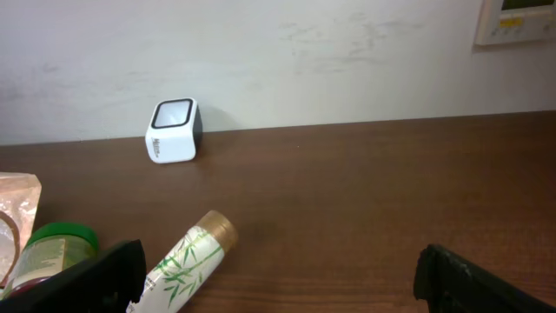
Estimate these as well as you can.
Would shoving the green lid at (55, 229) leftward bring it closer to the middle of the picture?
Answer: No
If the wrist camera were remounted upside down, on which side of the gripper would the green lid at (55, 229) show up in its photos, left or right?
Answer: Right
